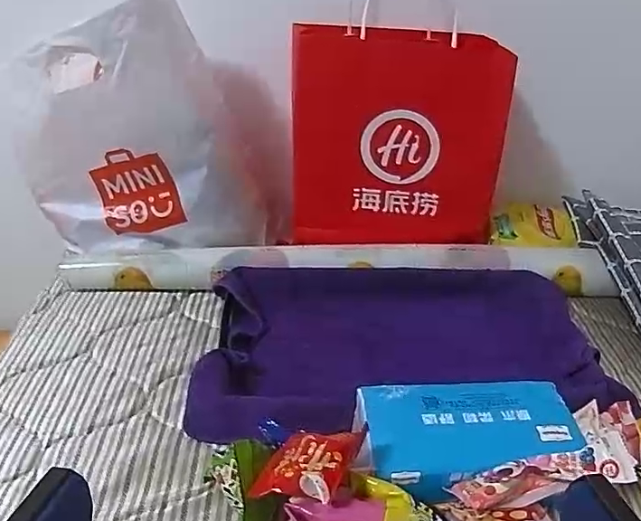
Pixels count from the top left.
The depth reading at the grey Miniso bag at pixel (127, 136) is 526 mm.
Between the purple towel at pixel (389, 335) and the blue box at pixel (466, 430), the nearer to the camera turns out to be the blue box.
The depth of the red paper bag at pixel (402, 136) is 581 mm.
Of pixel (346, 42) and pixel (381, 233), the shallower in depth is pixel (346, 42).
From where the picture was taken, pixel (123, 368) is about 483 mm away.
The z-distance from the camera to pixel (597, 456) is 308 mm.
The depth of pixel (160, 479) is 372 mm.
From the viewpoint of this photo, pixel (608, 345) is 539 mm away.
